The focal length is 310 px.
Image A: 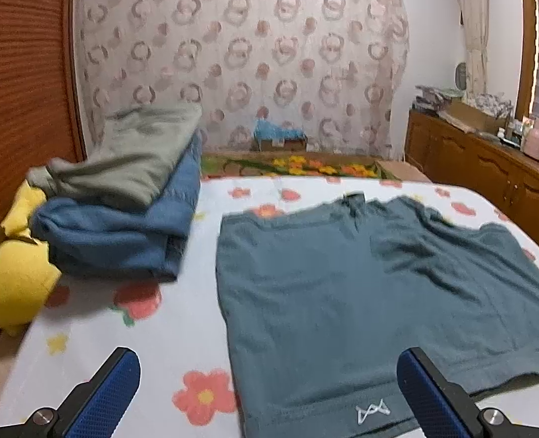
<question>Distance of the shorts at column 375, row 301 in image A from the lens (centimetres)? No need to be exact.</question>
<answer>24</answer>
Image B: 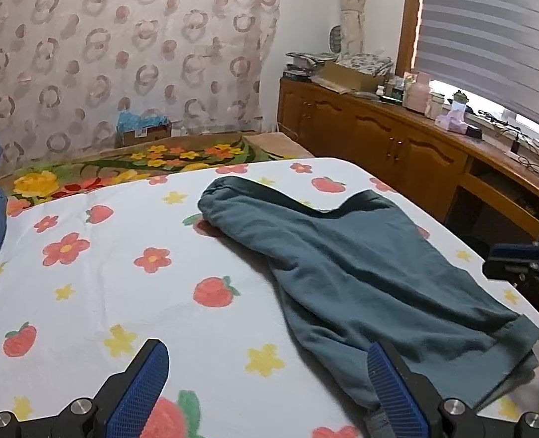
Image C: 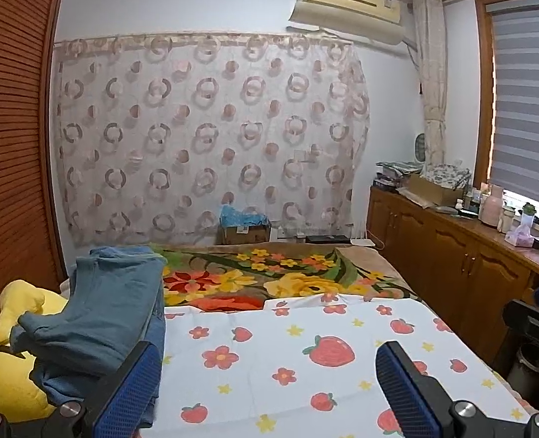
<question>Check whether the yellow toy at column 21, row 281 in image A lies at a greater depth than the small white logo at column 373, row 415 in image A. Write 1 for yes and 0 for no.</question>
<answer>1</answer>
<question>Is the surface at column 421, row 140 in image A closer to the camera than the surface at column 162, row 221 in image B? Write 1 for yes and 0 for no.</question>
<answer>0</answer>
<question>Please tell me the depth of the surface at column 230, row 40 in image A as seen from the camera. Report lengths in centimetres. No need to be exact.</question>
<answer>163</answer>
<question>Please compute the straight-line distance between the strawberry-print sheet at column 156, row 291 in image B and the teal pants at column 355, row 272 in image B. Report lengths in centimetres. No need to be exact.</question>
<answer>16</answer>
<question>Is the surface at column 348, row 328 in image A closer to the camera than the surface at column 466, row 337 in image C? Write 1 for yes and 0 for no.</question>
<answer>1</answer>
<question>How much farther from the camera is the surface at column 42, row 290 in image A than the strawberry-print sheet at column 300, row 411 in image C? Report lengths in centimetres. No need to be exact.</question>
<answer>8</answer>
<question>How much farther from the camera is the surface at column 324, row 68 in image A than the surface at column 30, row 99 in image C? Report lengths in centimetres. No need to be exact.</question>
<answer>98</answer>
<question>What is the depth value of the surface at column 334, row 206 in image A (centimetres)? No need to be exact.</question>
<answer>39</answer>
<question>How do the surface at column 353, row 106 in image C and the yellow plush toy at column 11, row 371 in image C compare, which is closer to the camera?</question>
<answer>yellow plush toy at column 11, row 371 in image C</answer>
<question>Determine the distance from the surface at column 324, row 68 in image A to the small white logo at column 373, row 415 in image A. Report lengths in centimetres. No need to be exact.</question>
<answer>196</answer>
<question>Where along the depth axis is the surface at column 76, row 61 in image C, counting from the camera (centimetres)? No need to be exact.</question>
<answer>153</answer>
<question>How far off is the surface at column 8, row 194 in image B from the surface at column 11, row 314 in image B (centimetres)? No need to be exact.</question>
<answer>97</answer>
